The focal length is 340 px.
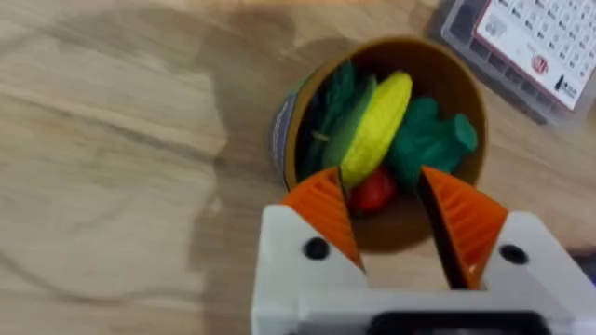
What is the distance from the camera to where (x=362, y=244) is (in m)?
0.23

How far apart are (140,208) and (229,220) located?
0.227 feet

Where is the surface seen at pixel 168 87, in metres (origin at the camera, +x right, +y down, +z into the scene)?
(-0.094, -0.061, 0.250)

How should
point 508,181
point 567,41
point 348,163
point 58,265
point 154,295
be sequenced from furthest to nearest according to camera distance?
point 508,181 > point 567,41 > point 154,295 > point 58,265 > point 348,163

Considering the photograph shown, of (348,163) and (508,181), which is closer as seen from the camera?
(348,163)

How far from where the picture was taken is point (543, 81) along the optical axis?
31.7 centimetres

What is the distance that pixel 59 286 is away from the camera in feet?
0.83

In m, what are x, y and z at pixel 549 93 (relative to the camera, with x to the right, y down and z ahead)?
(0.243, -0.074, 0.323)

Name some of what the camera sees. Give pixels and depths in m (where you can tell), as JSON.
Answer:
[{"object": "orange bucket", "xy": [466, 93], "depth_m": 0.219}, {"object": "yellow vegetable", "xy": [377, 122], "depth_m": 0.198}, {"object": "clear parts box", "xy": [526, 46]}]

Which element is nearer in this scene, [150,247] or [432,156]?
[432,156]

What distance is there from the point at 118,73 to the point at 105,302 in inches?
6.93

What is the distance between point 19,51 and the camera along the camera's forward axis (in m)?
0.22

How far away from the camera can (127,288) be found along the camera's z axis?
26.8 centimetres

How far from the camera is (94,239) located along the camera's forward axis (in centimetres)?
25.3

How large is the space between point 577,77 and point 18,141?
1.567ft

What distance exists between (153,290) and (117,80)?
16.5 centimetres

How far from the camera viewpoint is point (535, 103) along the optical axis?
0.33 m

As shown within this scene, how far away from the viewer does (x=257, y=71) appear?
0.27 metres
